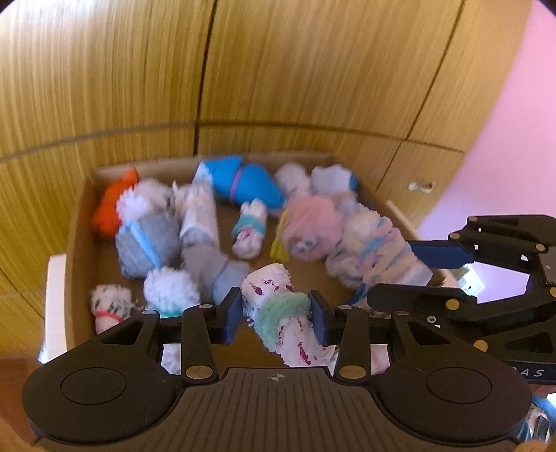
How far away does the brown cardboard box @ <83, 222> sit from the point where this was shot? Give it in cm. 18.2cm
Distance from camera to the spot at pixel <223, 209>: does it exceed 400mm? no
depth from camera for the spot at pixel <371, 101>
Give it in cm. 29.8cm
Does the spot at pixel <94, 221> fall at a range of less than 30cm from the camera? yes
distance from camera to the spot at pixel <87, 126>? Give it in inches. 6.7in
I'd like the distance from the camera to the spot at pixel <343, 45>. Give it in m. 0.217m
